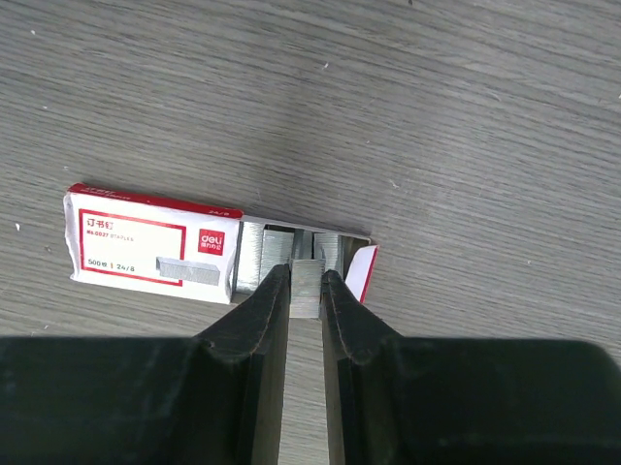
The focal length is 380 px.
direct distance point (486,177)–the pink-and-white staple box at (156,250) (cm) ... 13.6
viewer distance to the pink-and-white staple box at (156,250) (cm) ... 15.1
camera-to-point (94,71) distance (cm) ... 14.0
